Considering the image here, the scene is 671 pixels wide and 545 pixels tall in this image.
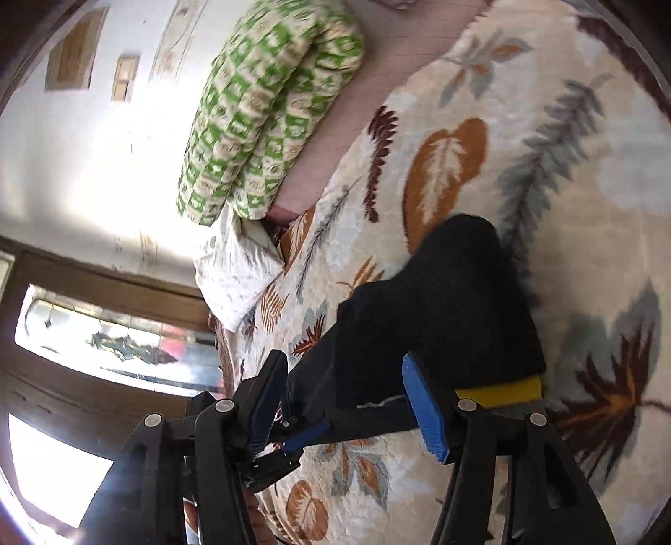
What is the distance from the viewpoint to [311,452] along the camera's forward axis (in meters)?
0.340

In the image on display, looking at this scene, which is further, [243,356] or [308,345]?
[243,356]

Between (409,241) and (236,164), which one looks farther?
(236,164)

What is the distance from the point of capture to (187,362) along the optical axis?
1.122 m

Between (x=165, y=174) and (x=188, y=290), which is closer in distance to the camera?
(x=165, y=174)

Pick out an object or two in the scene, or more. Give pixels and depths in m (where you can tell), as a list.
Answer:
- bright window [105, 336]
- white pillow [239, 273]: 0.626 m
- yellow strip [499, 392]: 0.132 m
- pants [445, 302]: 0.178 m

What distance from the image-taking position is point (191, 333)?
120.3 centimetres

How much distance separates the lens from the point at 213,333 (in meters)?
1.277

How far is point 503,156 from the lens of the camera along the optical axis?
182mm

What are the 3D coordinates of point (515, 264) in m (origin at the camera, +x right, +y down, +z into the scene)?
(0.135, -0.019, 0.168)

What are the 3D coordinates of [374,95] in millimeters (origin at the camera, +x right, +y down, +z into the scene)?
(56, -335, 354)

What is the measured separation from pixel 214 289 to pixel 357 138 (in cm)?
57.4

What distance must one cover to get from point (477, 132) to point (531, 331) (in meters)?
0.209

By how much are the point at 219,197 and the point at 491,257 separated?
1.517 ft

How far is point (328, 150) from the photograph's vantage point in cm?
45.8

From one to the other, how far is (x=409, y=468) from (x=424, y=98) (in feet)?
1.542

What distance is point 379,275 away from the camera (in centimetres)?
31.2

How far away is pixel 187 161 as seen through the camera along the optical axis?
1.230 feet
